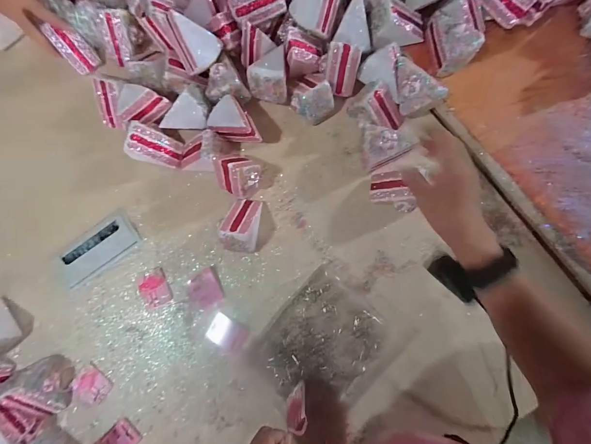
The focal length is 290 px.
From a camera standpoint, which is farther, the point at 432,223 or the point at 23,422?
the point at 23,422

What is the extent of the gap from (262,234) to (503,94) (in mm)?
474

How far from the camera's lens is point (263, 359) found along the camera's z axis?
49.7 centimetres

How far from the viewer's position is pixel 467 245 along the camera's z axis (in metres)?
0.333

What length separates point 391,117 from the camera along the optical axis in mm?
499

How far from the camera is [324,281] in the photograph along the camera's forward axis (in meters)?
0.494

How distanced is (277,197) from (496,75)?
1.414 ft

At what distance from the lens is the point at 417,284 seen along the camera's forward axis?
1.595ft

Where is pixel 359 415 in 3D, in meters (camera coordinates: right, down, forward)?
(0.105, 0.318, 0.480)

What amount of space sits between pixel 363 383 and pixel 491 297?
0.831 feet

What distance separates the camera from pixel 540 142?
48.7 centimetres

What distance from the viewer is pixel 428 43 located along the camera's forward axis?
50.4 cm

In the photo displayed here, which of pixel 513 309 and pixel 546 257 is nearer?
pixel 513 309

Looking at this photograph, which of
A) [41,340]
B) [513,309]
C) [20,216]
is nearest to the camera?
[513,309]

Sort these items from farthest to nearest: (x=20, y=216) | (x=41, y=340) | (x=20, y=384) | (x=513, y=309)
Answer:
(x=20, y=216) > (x=41, y=340) > (x=20, y=384) > (x=513, y=309)

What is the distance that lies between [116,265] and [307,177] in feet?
1.250

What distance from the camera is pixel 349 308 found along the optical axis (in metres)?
0.486

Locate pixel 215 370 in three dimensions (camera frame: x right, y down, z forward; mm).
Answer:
(-138, 255, 504)

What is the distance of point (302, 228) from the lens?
51.0cm

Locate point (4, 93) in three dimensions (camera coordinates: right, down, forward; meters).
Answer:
(-0.622, -0.275, 0.624)

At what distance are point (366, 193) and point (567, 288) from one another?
361 mm

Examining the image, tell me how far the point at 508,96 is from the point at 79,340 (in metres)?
0.858

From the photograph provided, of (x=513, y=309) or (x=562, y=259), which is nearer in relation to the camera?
(x=513, y=309)
